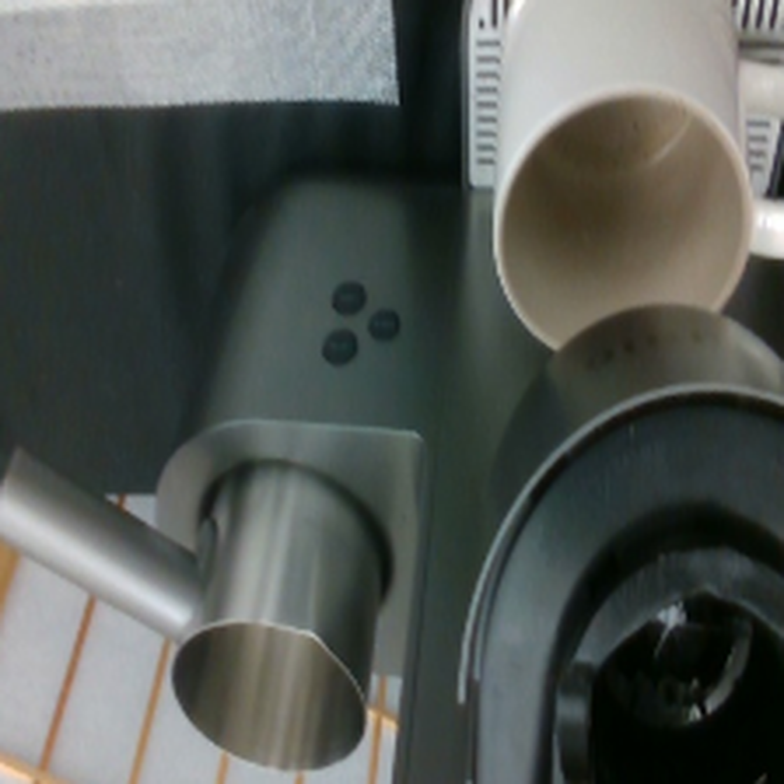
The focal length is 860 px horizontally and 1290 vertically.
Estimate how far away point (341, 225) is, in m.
0.44
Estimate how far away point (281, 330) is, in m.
0.41
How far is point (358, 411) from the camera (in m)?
0.38
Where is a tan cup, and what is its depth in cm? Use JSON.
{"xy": [621, 180], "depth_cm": 40.6}
